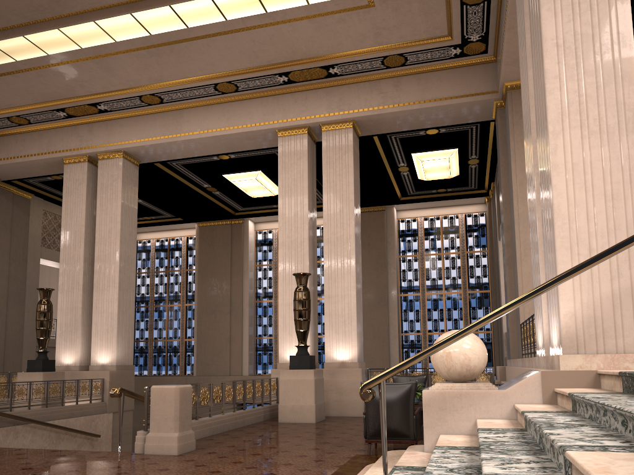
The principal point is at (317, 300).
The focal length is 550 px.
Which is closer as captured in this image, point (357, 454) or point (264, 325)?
point (357, 454)

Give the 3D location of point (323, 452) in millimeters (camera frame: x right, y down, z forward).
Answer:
(77, 1817, 6496)

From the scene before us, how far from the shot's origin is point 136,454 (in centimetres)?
652

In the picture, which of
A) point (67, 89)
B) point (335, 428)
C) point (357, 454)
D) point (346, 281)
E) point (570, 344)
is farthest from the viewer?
point (67, 89)

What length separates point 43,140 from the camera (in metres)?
14.0

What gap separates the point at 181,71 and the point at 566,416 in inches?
432

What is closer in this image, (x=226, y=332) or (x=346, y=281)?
(x=346, y=281)

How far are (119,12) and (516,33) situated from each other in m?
6.88

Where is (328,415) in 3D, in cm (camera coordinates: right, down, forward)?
(23, 234, 1106)

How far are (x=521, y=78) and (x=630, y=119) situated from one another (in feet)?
7.10

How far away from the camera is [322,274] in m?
19.5

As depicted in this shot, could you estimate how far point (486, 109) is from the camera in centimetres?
1148

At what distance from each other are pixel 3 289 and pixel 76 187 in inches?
168

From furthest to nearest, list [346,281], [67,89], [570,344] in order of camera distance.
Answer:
[67,89] > [346,281] > [570,344]

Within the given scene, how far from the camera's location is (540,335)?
5.63 m

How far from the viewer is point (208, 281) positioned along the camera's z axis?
19.9 metres

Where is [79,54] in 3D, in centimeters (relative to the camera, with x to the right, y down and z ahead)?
(-479, -495, 1100)

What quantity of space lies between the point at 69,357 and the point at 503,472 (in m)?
12.9

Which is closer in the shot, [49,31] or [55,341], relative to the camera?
[49,31]

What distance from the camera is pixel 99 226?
13.4 meters

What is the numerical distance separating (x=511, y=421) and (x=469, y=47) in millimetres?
8928

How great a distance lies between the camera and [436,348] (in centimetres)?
399

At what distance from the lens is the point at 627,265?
4319mm
